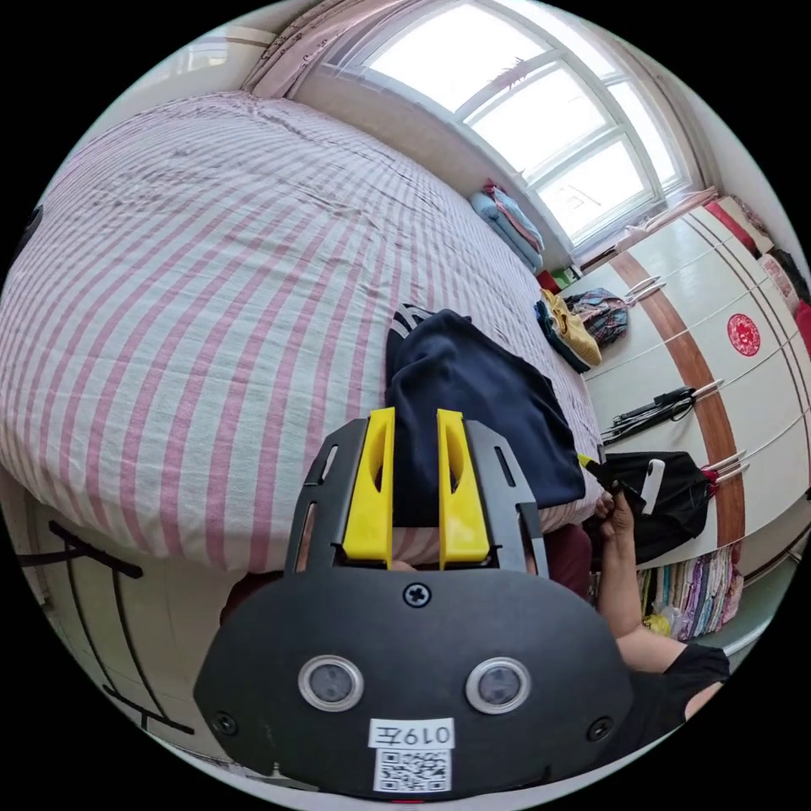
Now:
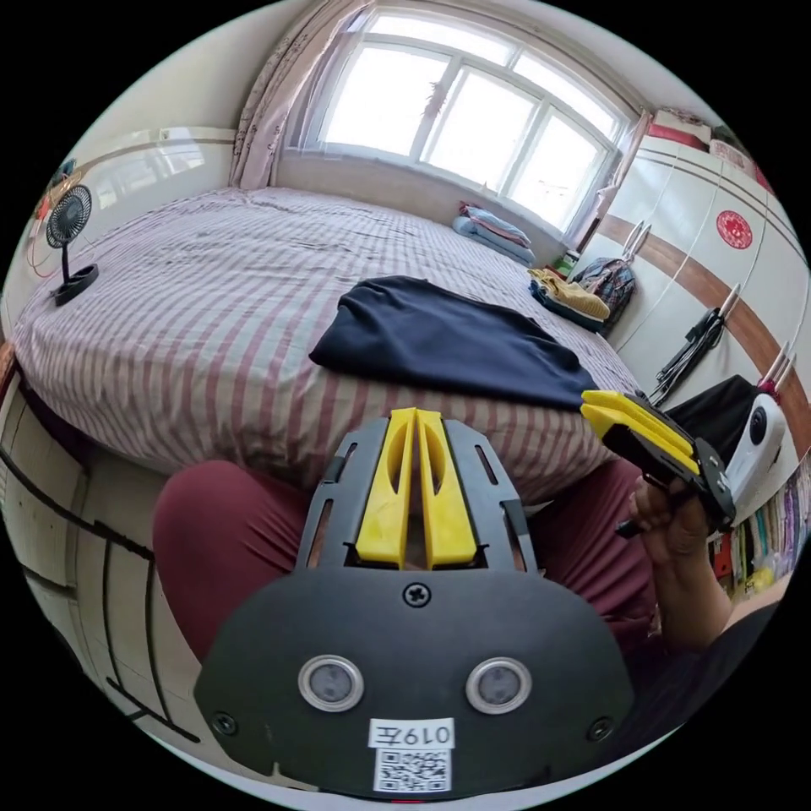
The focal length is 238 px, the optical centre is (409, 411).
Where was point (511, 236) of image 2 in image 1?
[529, 237]
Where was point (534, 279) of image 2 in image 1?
[544, 301]
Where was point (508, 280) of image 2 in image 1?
[521, 297]
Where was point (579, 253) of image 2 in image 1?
[583, 272]
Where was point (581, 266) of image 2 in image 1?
[581, 287]
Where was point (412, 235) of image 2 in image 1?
[439, 210]
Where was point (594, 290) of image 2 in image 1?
[586, 318]
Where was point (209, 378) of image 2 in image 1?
[208, 532]
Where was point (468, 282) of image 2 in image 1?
[493, 304]
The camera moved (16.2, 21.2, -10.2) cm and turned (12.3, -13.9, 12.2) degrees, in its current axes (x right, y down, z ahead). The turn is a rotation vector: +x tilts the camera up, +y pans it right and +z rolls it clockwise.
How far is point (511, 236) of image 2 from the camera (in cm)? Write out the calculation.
Match in image 1: (529, 237)
Lens distortion: too large to triangulate
Depth by eye: about 162.9 cm
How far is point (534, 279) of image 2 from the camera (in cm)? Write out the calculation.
Match in image 1: (544, 301)
Lens distortion: too large to triangulate
Depth by eye: about 112.0 cm
